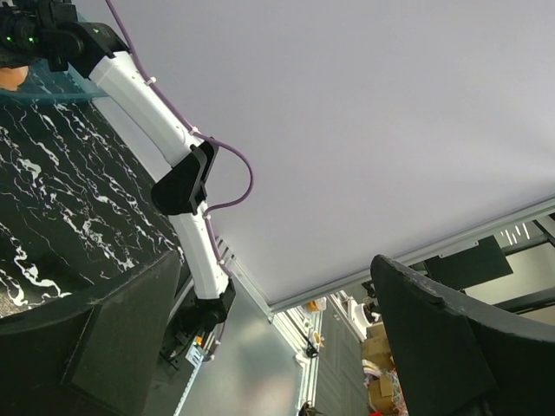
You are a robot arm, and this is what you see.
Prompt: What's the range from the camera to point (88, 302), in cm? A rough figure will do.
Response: 8 centimetres.

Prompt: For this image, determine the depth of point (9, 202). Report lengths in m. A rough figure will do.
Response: 0.55 metres.

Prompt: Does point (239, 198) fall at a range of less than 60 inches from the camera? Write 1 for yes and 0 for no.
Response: 1

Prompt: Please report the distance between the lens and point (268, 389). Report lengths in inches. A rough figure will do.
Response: 36 inches.

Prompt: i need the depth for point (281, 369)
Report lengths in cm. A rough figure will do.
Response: 99 centimetres.

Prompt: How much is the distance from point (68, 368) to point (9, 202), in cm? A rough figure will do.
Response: 63 centimetres.

